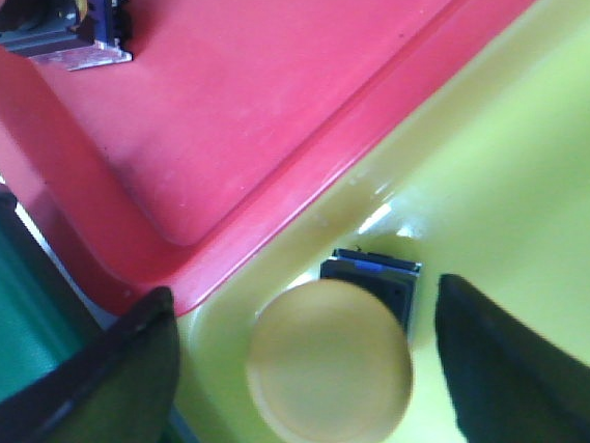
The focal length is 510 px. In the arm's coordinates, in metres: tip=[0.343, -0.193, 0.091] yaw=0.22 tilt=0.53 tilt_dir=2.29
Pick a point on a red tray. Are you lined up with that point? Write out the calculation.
Red tray: pixel (157, 167)
Where the gripper would land: (314, 322)
Error right in the picture ~ -0.085 m
Error up in the picture ~ 0.049 m
Picture right, in the arm's axes = (cos(yaw), sin(yaw)) = (cos(0.22), sin(0.22)) = (0.976, 0.218)
Picture up, in the arm's axes = (-sin(yaw), cos(yaw)) = (-0.218, 0.976)
Move = error right * picture right + error up * picture up = -0.085 * (0.976, 0.218) + 0.049 * (-0.218, 0.976) = (-0.094, 0.029) m
New position = tip + move = (0.343, -0.193) + (-0.094, 0.029) = (0.249, -0.164) m
Distance to move = sqrt((-0.094)**2 + 0.029**2) = 0.098 m
Lined up (within 0.02 m)? 0.098 >= 0.02, so no
